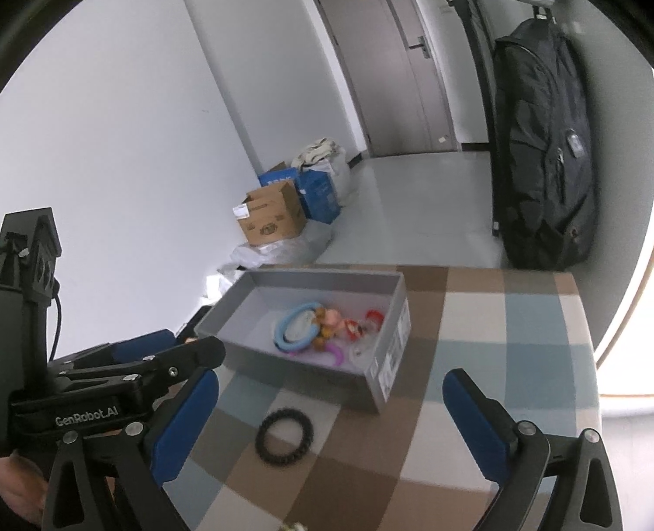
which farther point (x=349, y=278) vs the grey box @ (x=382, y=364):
point (x=349, y=278)
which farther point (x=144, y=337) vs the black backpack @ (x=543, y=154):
the black backpack @ (x=543, y=154)
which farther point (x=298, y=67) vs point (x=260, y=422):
point (x=298, y=67)
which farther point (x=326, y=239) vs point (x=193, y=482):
point (x=326, y=239)
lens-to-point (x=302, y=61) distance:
1.618 metres
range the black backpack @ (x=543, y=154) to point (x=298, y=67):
1.933 metres
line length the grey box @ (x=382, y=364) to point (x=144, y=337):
0.183 metres
